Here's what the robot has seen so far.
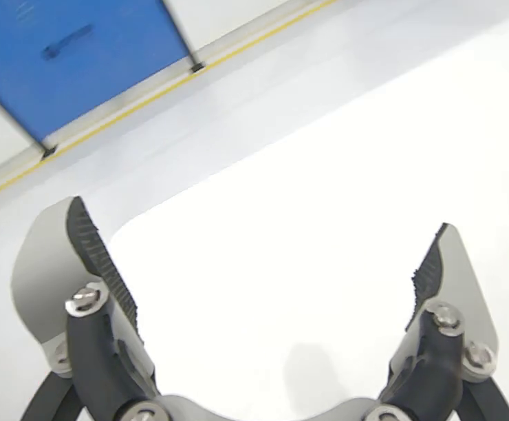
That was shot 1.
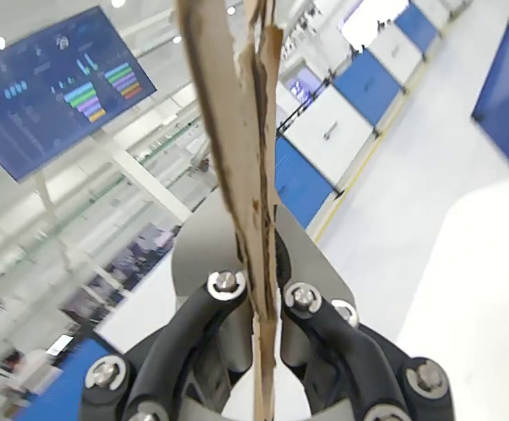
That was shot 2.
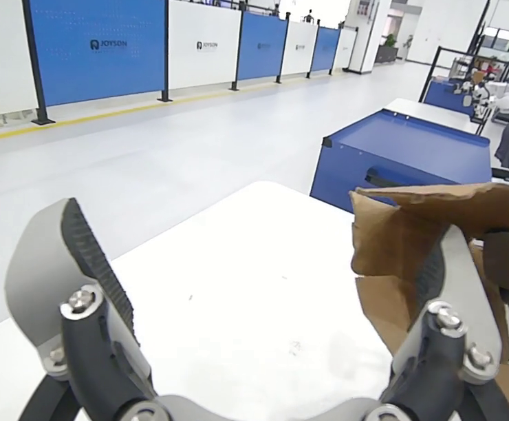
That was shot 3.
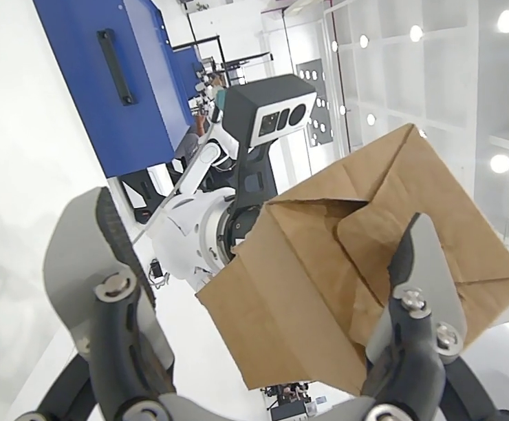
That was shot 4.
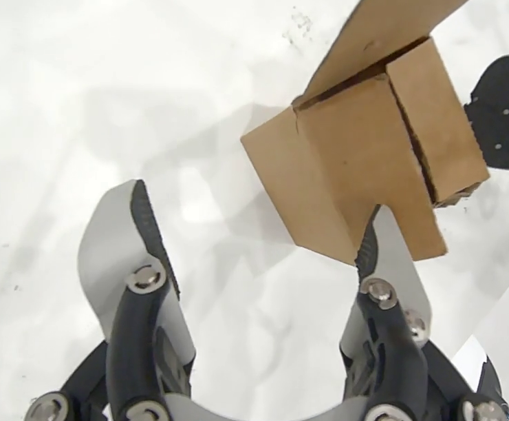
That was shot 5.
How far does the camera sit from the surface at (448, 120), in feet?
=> 0.4
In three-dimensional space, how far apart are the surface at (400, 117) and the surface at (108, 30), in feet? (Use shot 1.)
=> 8.3
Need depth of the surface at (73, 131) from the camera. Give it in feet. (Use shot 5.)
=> 0.6
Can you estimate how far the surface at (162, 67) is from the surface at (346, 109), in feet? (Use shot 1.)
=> 8.1
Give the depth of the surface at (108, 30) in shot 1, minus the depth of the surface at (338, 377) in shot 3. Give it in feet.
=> 6.2
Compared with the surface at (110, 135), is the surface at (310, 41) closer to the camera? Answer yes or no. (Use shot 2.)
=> No.
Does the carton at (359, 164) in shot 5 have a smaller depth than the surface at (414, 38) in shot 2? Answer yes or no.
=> Yes.
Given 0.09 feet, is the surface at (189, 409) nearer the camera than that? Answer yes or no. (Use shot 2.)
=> No.
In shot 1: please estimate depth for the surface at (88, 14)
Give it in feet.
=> 7.2
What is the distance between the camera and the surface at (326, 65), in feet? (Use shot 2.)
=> 20.5
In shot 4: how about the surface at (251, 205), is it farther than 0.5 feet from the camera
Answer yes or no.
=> Yes.
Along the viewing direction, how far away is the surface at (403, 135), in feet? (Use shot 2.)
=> 12.0
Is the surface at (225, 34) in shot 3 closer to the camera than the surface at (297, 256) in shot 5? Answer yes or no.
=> No.
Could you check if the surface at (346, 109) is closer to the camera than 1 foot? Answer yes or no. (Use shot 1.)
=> No.
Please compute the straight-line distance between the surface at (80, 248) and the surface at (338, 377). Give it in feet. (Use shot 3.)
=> 1.3
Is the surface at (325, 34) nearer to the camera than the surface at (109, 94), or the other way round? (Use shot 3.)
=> surface at (109, 94)
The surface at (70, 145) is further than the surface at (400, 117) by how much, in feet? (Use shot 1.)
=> 7.1
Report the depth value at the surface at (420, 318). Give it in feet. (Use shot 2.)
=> 1.8
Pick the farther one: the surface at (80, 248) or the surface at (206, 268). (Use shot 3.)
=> surface at (206, 268)
